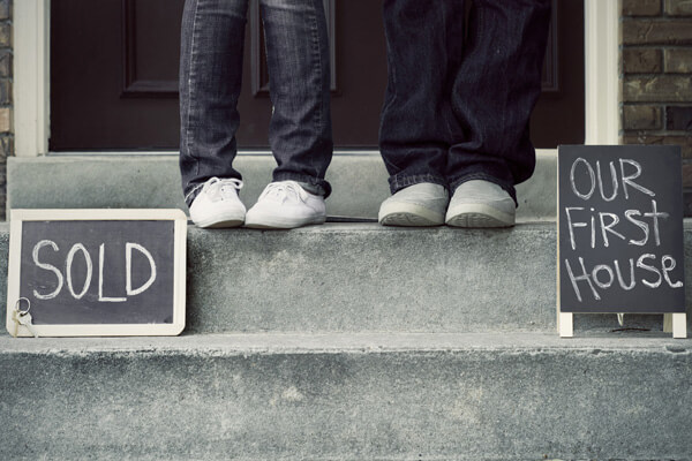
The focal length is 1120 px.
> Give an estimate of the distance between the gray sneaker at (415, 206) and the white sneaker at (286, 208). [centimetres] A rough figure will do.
22 centimetres.
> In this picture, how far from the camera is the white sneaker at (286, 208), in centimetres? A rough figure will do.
190 centimetres.
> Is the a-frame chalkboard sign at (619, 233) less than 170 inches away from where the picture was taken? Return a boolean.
True
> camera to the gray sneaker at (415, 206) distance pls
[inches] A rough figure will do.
75 inches.
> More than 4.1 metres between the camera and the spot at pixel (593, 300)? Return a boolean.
False
